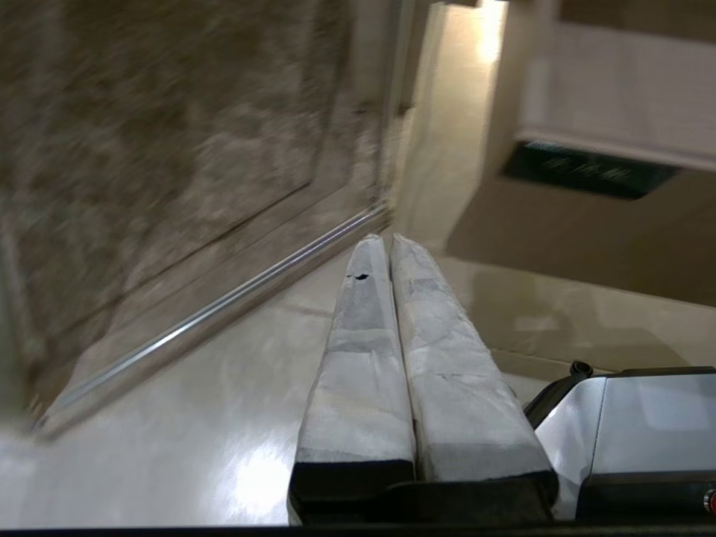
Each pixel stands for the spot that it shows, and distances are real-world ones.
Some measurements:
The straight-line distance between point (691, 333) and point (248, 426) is 0.699 m.
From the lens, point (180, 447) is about 0.704 m away.
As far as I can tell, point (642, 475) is 0.472 m from the camera.
